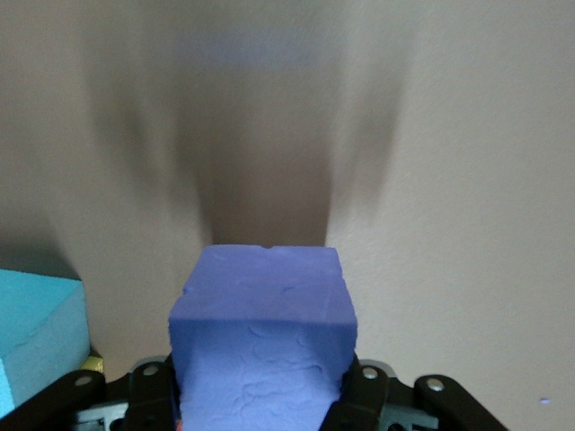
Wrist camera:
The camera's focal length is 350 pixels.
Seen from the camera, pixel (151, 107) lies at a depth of 166 millimeters.
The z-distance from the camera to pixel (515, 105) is 158 millimeters.
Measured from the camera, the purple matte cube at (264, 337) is 109 millimeters away.
